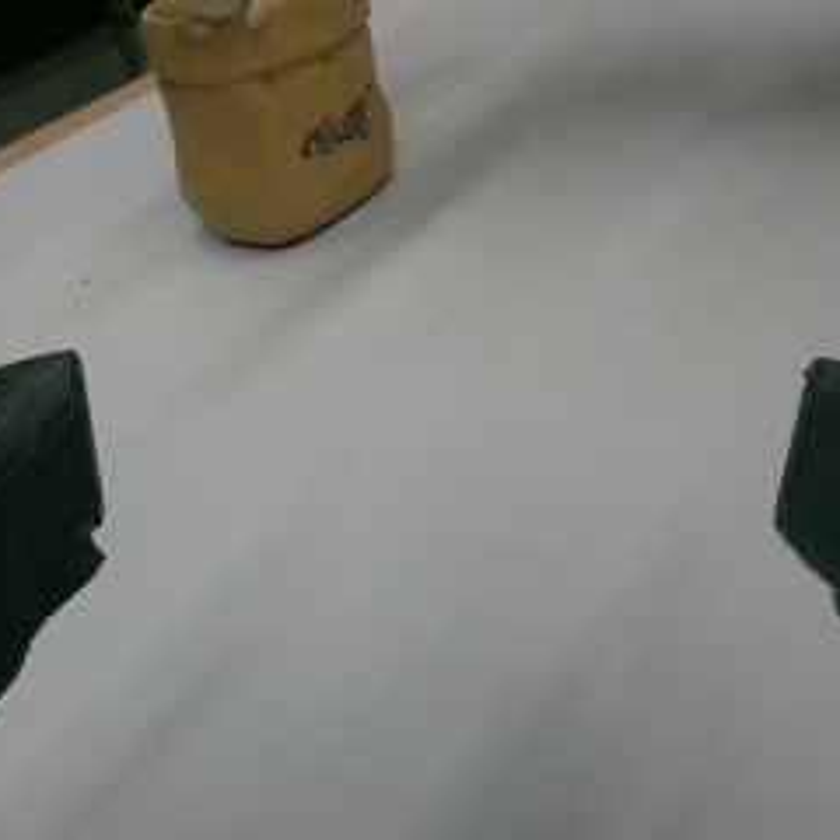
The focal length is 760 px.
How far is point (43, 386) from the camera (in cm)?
8.6
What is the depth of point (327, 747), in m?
0.142
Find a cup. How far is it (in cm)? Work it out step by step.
Pixel: (267, 131)
Edges: (173, 132), (380, 93)
Apparent size = √((380 - 173)² + (132 - 93)²) = 211 px
Real size ≈ 7.5 cm
Depth = focal length · real size / apparent size = 760 · 7.5 / 211 = 27.0 cm
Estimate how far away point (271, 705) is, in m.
0.150
